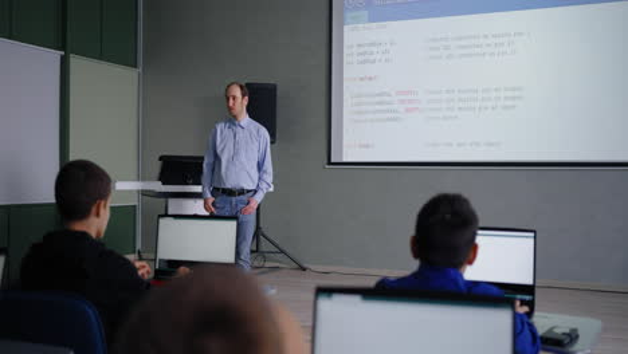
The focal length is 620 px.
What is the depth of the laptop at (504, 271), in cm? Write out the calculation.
Edge pixels: (530, 229), (530, 317)
True span ≈ 31.2 cm
Span in the image = 317 - 229 = 88 px
Distance from the camera = focal length · true span / span in the image = 620 · 31.2 / 88 = 219.8 cm
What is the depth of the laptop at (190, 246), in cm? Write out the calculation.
Edge pixels: (155, 246), (236, 246)
True span ≈ 37.1 cm
Span in the image = 236 - 155 = 81 px
Distance from the camera = focal length · true span / span in the image = 620 · 37.1 / 81 = 284.0 cm
